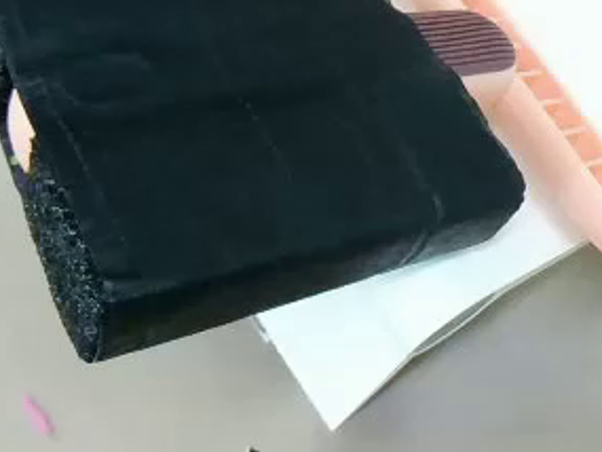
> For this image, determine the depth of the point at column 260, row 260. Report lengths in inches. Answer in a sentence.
I'd say 4.5 inches.
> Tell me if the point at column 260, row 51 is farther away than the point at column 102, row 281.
Yes
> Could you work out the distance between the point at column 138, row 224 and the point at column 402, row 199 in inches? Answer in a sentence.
It comes to 1.8 inches.
